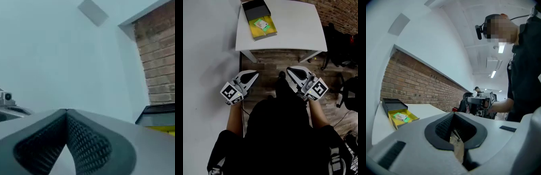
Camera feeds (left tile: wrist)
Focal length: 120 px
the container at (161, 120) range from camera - 59.6 cm.
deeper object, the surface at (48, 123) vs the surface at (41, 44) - The surface at (41, 44).
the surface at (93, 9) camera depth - 77.2 cm.
